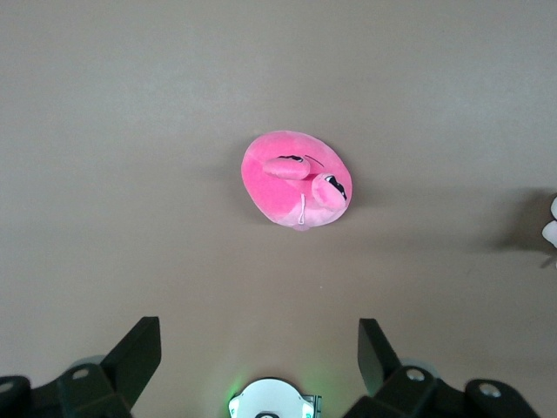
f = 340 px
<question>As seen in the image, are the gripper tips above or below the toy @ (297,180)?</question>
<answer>below</answer>
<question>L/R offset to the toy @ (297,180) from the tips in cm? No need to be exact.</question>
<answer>3 to the right</answer>
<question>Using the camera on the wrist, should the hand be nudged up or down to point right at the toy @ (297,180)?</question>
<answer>up</answer>
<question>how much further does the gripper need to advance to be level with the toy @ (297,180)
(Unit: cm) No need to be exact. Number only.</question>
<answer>32</answer>
